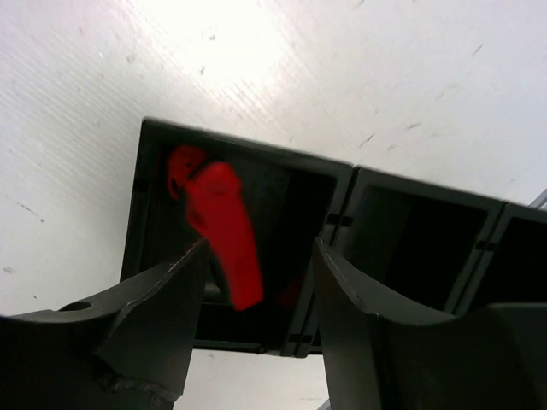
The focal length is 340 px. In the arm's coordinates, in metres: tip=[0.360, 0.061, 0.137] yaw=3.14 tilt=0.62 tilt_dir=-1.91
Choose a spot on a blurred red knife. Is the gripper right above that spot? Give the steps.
Blurred red knife: at (220, 224)
Spot straight below the gripper: (241, 210)
Offset right in the picture ≈ -0.013 m
Offset up in the picture ≈ -0.008 m
Picture right, in the arm's axes = (cos(yaw), sin(yaw)) = (cos(3.14), sin(3.14)) = (-1.000, 0.002)
Picture up, in the arm's axes = (-sin(yaw), cos(yaw)) = (-0.002, -1.000)
Move = offset right × picture right + offset up × picture up = -0.013 × (-1.000, 0.002) + (-0.008) × (-0.002, -1.000) = (0.013, 0.008) m
Goal = tip + move = (0.360, 0.061) + (0.013, 0.008) = (0.373, 0.069) m
Distance to move = √(0.013² + 0.008²) = 0.015 m
Lined up (within 0.02 m)? 0.015 < 0.02, so yes
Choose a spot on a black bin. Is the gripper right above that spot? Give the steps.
Black bin: at (244, 153)
Spot straight below the gripper: (241, 210)
Offset right in the picture ≈ 0.000 m
Offset up in the picture ≈ 0.036 m
Picture right, in the arm's axes = (cos(yaw), sin(yaw)) = (cos(3.14), sin(3.14)) = (-1.000, 0.002)
Picture up, in the arm's axes = (-sin(yaw), cos(yaw)) = (-0.002, -1.000)
Move = offset right × picture right + offset up × picture up = 0.000 × (-1.000, 0.002) + 0.036 × (-0.002, -1.000) = (0.000, -0.036) m
Goal = tip + move = (0.360, 0.061) + (0.000, -0.036) = (0.360, 0.025) m
Distance to move = √(0.000² + (-0.036)²) = 0.036 m
Lined up (within 0.02 m)? 0.036 ≥ 0.02, so no
